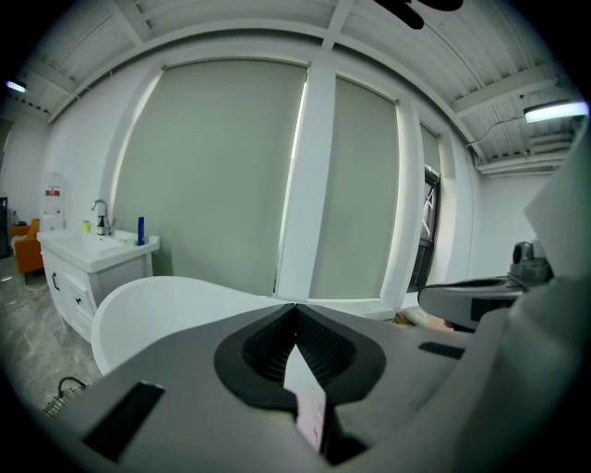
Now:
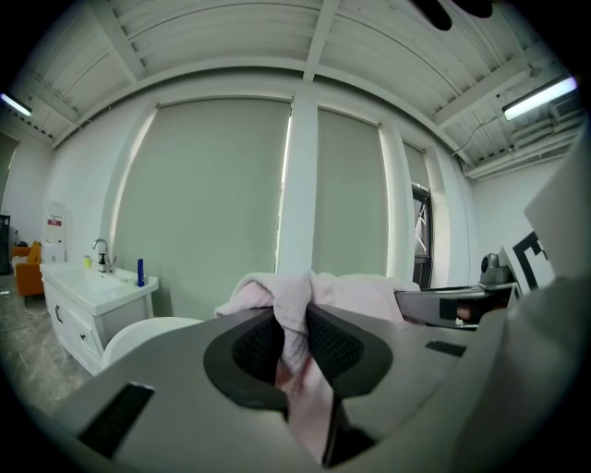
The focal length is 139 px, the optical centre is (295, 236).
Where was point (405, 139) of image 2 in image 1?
[422, 121]
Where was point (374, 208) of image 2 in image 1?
[385, 184]
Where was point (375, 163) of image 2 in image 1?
[389, 140]
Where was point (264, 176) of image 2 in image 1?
[276, 139]
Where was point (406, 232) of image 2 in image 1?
[415, 213]
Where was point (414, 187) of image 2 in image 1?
[426, 169]
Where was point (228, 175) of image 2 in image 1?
[238, 136]
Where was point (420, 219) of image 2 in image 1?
[428, 203]
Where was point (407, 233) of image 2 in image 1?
[416, 214]
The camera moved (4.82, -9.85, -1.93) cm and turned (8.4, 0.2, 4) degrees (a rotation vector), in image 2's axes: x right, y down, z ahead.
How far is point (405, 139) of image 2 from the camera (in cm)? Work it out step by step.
In image 1: (422, 121)
Lens distortion: too large to triangulate
Estimated depth ≈ 130.5 cm
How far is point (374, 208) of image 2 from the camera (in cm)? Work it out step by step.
In image 1: (385, 184)
Lens distortion: too large to triangulate
Estimated depth ≈ 115.4 cm
